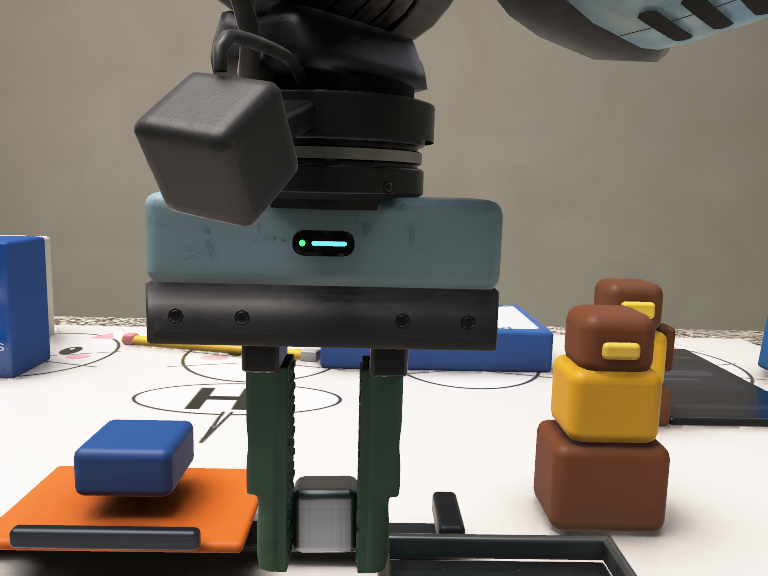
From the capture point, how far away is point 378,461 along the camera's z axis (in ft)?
0.763

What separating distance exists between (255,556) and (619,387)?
0.744ft

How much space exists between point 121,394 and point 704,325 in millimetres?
2112

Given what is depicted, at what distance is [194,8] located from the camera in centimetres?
210.6

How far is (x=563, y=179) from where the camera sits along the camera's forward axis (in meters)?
2.203

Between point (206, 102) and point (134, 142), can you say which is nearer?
point (206, 102)

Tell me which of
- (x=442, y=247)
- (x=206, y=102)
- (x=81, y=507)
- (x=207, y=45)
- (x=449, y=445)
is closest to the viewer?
(x=206, y=102)

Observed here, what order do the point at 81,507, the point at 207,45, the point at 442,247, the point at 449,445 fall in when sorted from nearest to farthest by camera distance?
the point at 442,247 < the point at 81,507 < the point at 449,445 < the point at 207,45

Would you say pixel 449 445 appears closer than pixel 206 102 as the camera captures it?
No

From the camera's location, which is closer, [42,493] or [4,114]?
[42,493]

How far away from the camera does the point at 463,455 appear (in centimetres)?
51.9

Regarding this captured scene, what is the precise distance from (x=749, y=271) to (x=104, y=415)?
2.228 m

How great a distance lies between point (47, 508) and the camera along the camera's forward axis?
35.7 cm

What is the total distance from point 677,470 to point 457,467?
16.4 centimetres

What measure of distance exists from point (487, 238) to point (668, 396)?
1.469 feet

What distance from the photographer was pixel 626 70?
2.155m

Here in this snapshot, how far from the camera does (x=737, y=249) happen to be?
2.246m

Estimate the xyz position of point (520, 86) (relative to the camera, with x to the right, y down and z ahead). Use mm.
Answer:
(436, -644, 2157)

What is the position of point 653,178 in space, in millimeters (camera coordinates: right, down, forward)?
(881, -358, 2207)

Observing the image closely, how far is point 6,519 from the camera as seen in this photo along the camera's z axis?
0.345 m

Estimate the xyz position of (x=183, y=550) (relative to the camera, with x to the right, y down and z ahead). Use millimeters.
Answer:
(-97, 127, 327)

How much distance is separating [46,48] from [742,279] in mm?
2376

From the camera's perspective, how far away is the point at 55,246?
2.208 metres
